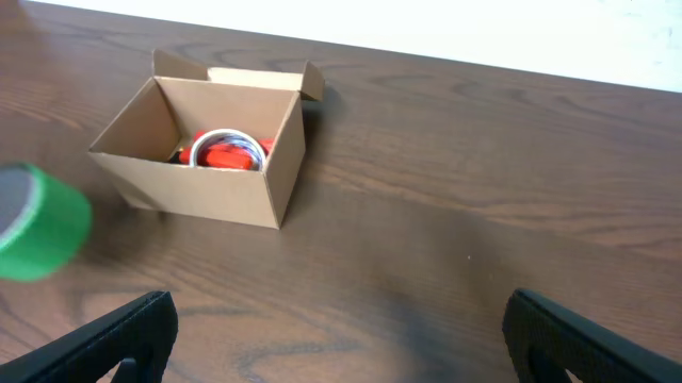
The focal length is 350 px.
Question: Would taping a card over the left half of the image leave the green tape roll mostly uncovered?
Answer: no

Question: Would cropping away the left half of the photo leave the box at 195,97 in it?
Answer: no

